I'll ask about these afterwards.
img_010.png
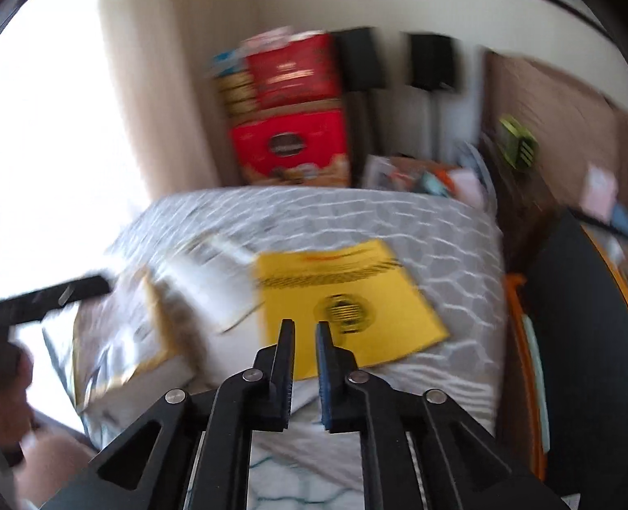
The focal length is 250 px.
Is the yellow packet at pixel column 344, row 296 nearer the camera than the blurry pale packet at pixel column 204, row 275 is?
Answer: yes
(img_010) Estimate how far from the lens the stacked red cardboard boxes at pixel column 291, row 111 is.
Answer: 658 millimetres
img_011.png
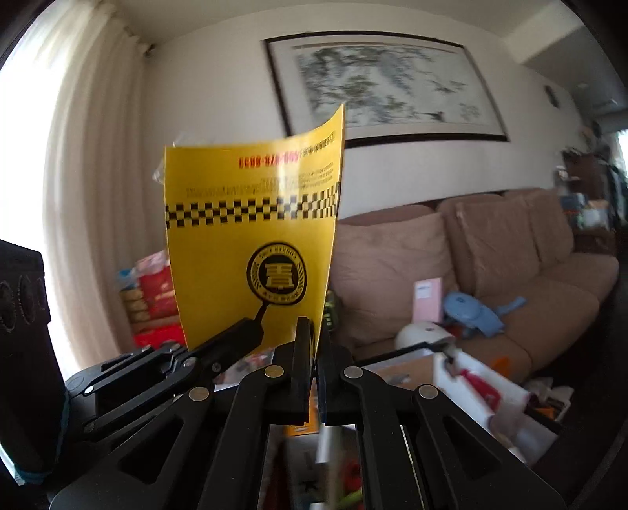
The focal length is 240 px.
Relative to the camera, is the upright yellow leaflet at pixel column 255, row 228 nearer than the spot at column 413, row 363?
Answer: yes
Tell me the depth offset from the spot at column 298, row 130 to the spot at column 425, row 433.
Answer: -1160 millimetres
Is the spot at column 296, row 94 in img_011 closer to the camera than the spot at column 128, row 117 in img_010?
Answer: no
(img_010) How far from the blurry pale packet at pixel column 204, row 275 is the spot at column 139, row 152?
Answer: 442 millimetres
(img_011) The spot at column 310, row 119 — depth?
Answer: 1204 millimetres
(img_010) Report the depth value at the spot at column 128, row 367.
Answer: 119 millimetres
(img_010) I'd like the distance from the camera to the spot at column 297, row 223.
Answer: 294 millimetres
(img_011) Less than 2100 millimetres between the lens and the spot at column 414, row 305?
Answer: yes
